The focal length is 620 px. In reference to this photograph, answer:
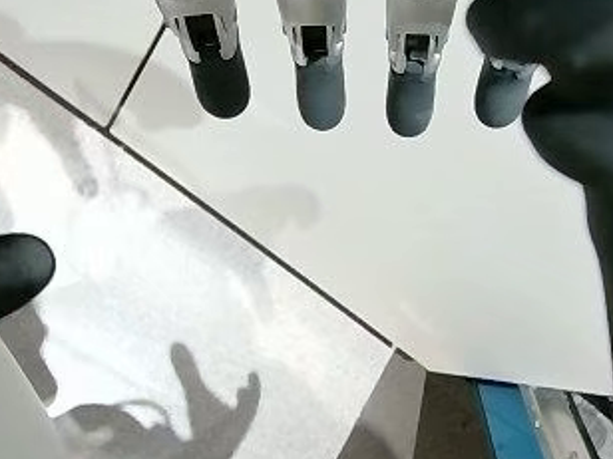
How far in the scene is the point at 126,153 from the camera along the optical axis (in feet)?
2.204

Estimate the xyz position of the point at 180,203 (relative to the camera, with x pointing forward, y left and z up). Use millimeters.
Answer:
(688, 136, 28)

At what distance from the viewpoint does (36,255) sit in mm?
607

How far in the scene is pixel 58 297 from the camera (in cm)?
62.3

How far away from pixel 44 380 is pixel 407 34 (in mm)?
560

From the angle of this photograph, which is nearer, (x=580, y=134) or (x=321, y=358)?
(x=580, y=134)

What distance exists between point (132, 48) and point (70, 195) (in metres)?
0.235

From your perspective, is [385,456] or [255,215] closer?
[255,215]

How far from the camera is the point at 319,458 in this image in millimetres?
721

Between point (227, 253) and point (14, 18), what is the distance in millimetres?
313

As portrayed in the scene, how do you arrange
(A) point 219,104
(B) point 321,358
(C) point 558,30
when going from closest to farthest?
(C) point 558,30, (A) point 219,104, (B) point 321,358

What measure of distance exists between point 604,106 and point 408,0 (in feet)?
0.326

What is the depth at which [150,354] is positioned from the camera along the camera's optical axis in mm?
654

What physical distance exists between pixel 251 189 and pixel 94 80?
151mm

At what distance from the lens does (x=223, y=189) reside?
0.552 meters

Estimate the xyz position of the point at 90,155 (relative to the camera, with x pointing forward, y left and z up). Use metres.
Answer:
(0.655, 0.219, 0.075)

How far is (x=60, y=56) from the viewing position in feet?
1.658

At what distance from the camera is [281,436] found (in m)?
0.705

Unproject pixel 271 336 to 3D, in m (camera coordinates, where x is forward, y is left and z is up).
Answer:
(0.715, 0.039, -0.124)

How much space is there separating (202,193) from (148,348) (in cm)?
18.7

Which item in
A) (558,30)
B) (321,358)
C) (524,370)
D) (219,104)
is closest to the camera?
(558,30)

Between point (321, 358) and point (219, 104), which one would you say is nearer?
point (219, 104)

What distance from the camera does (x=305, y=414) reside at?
0.720 m
